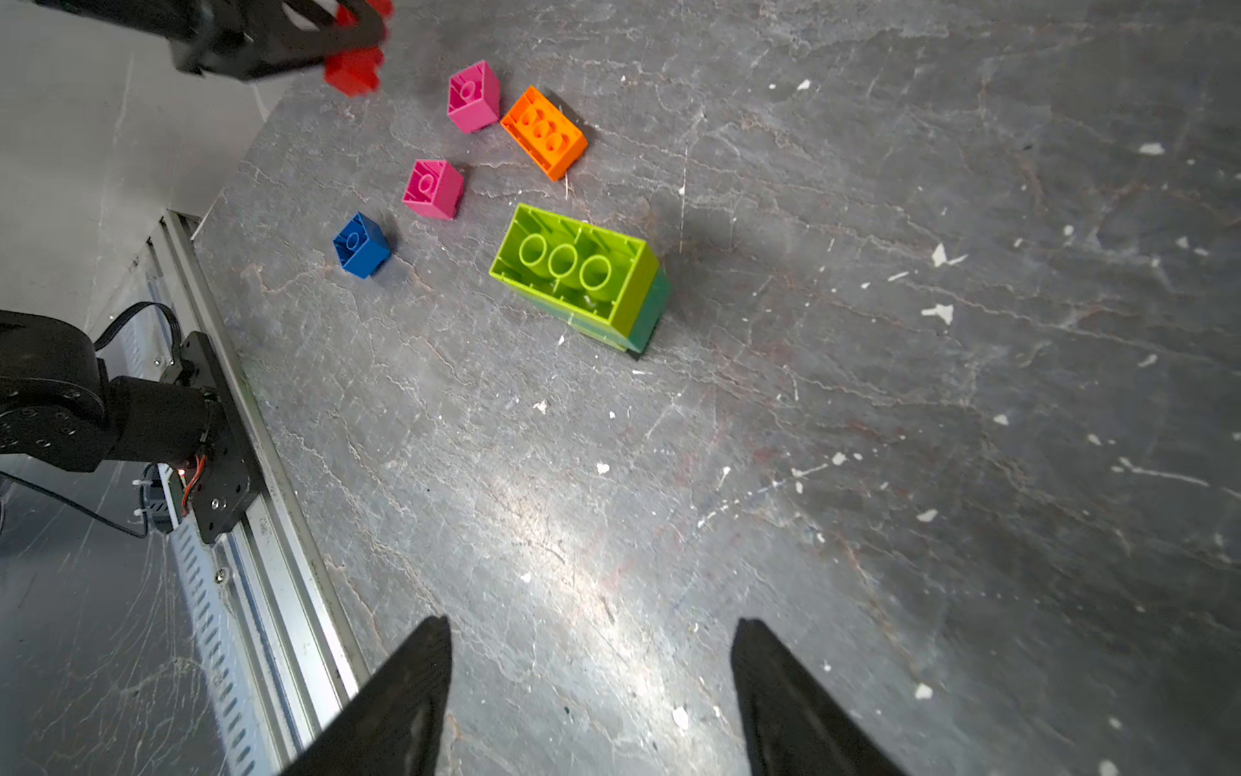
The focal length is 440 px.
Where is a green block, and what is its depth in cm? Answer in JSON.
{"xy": [583, 270], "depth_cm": 17.0}
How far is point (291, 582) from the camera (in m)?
0.317
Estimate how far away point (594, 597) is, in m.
0.225
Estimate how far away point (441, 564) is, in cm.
26.7
